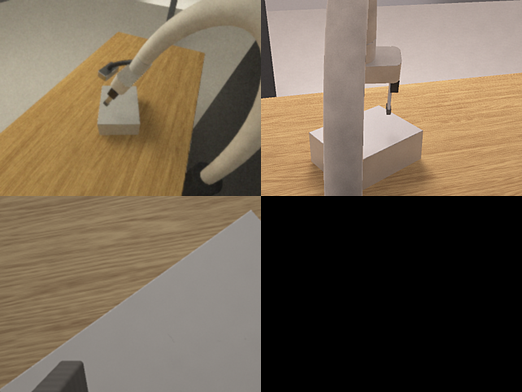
Based on this photo, what's the distance between the box at 210,377 and pixel 96,331?
a: 7.2 centimeters b: 4.7 centimeters
a
Based on this photo, what's the distance between pixel 221,371 and pixel 130,223?
a: 17.0 centimeters b: 112.9 centimeters c: 32.0 centimeters d: 60.1 centimeters
a
Based on this photo, what's the distance between pixel 123,284 and pixel 61,240?
a: 5.7 centimeters b: 8.1 centimeters
b
Based on this photo, what's the distance between pixel 13,218 and pixel 115,233?
a: 23.9 centimeters b: 10.9 centimeters
b
